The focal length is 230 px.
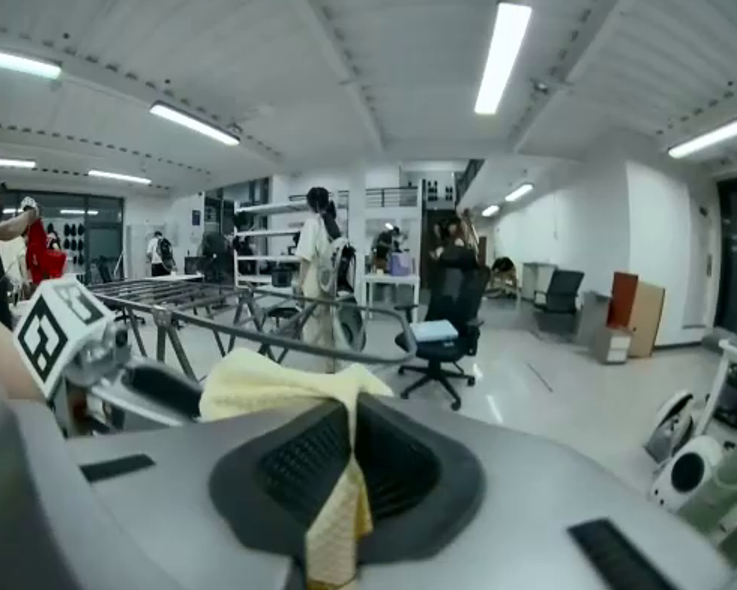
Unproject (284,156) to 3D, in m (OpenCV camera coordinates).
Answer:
(-1.548, -2.548, 3.591)

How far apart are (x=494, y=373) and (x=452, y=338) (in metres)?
0.807

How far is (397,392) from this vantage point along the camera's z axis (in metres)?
1.725

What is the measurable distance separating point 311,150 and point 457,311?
3584 mm

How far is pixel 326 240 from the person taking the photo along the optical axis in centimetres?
162.7

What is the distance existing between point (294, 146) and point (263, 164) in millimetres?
920

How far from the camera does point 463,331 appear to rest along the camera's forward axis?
68.20 inches

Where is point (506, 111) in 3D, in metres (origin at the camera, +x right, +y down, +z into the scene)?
(1.732, -2.227, 2.049)

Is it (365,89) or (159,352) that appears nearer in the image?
(159,352)

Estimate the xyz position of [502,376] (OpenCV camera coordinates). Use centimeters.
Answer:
(125.2, 77.0, 190.9)

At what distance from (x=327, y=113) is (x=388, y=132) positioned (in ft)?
3.191

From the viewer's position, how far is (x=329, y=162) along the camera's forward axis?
11.297 feet

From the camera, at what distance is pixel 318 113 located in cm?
235.7

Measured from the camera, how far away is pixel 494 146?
9.093 ft

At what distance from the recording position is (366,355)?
489 millimetres

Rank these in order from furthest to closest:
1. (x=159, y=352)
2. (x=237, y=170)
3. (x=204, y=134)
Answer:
(x=237, y=170)
(x=204, y=134)
(x=159, y=352)

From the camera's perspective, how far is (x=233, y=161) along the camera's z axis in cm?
352.9

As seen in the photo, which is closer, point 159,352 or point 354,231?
point 159,352

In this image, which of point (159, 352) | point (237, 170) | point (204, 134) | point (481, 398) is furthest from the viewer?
point (237, 170)

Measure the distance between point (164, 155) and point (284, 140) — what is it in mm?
2321

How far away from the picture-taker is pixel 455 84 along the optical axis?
1741 mm

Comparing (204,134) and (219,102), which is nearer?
(219,102)

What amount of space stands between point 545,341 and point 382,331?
230.3 cm
